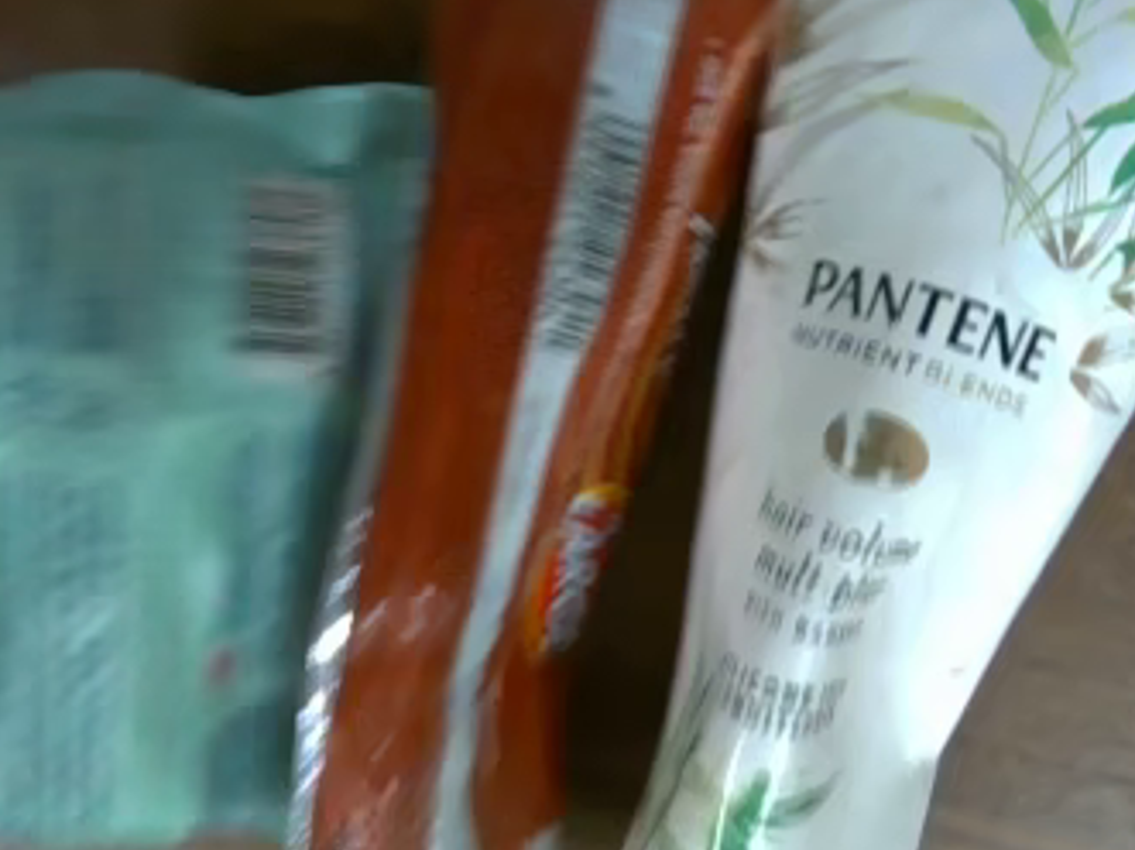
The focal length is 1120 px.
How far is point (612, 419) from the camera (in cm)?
16.2
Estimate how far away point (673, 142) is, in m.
0.148
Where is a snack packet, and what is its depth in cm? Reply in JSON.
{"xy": [601, 35], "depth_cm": 14.4}
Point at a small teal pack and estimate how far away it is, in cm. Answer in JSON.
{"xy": [108, 245], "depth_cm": 14.1}
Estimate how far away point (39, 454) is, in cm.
14.2
